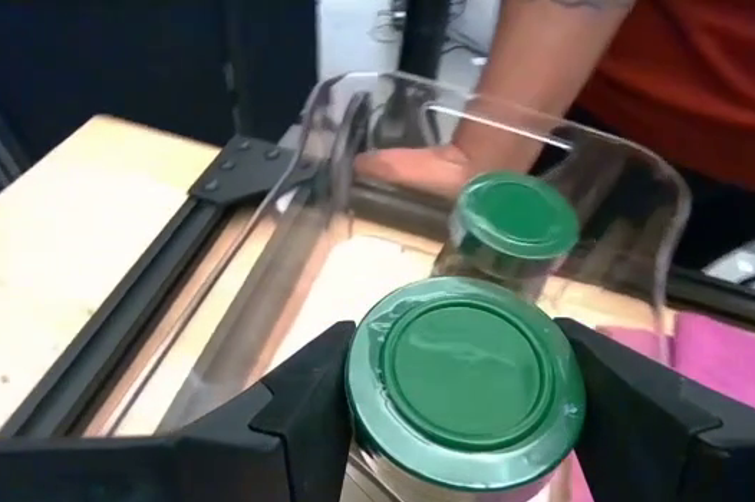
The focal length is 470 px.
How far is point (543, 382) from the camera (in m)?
0.084
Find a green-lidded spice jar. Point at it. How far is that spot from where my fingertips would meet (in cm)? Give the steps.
Where the fingertips would meet: at (447, 343), depth ≈ 11.0 cm
Green-lidded spice jar: at (513, 223), depth ≈ 17.3 cm
Forward = object depth − fingertip depth = 17.3 − 11.0 = 6.3 cm
Right of the fingertips ≈ 3.0 cm
Down from the fingertips ≈ -3.4 cm
Straight-line distance = √(forward² + right² + down²) = √(6.3² + 3.0² + (-3.4)²) = 7.8 cm
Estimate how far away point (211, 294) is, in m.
0.253
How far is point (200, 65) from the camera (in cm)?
104.8
